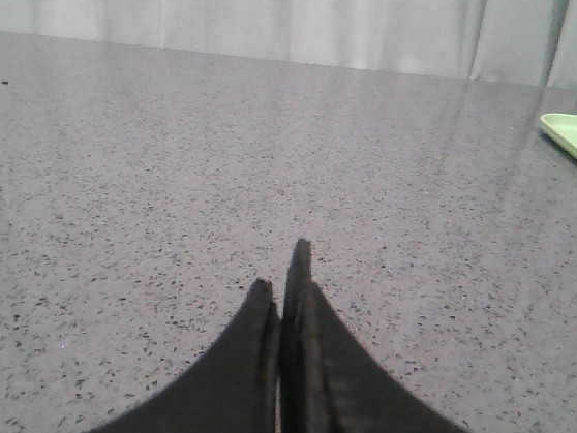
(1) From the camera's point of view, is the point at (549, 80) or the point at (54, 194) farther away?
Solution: The point at (549, 80), it's more distant.
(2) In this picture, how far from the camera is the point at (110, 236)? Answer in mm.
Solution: Around 277mm.
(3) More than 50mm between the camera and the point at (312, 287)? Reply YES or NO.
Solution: YES
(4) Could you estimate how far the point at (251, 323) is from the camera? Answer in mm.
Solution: 98mm from the camera.
